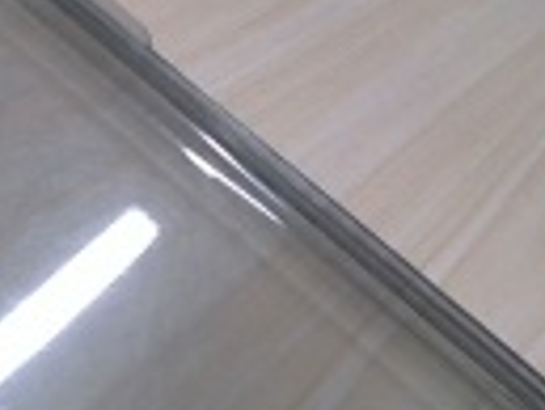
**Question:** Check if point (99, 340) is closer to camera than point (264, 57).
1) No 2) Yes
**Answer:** 2

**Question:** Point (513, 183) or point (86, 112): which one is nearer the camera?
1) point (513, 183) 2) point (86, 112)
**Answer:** 2

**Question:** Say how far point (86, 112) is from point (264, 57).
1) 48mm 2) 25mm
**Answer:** 1

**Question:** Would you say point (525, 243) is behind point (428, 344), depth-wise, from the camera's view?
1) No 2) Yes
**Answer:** 2

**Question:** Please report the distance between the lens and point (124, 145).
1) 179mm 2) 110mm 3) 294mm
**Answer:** 1

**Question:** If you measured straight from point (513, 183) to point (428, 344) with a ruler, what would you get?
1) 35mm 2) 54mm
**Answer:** 2

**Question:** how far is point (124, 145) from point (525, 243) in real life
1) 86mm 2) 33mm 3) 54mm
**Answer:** 1

